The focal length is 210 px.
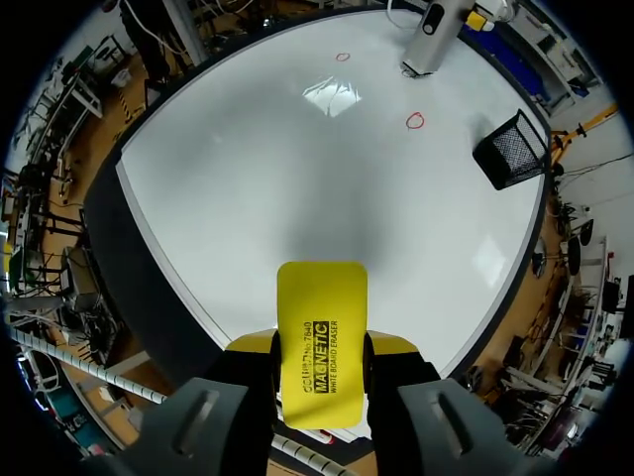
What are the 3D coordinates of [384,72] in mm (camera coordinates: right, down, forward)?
(98, -265, 235)

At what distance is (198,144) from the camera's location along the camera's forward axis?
0.209 metres

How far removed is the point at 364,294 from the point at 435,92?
13.53 inches

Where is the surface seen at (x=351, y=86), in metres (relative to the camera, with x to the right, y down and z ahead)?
(0.040, -0.215, 0.227)

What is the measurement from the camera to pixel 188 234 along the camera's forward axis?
19.9 centimetres

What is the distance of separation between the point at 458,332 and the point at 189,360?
0.333 metres

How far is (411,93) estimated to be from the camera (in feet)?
0.763

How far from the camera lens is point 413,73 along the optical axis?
0.239 meters

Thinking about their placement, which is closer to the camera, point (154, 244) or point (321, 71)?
point (154, 244)

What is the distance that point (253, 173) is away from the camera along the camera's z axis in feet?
0.685

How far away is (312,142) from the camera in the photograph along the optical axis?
0.706ft

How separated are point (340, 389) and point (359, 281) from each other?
60 mm

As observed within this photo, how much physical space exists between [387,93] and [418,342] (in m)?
0.326

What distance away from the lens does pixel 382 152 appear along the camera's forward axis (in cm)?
21.9

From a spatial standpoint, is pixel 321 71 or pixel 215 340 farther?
pixel 321 71

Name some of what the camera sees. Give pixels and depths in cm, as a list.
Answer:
- eraser [319,298]: 10.0 cm

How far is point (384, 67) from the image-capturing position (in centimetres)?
23.6
